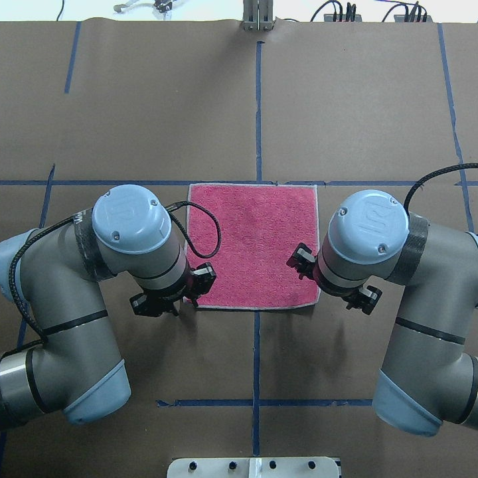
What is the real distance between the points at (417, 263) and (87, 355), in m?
0.366
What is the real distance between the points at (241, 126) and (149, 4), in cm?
52.0
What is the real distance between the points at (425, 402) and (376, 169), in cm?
52.9
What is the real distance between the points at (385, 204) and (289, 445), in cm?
45.3
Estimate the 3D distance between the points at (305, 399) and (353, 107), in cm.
58.5
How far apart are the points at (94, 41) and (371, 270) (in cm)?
84.1
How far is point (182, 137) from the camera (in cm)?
93.4
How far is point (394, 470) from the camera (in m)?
0.723
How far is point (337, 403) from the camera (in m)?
0.757
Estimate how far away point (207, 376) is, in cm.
76.8
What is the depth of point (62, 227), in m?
0.514
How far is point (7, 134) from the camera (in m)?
0.933
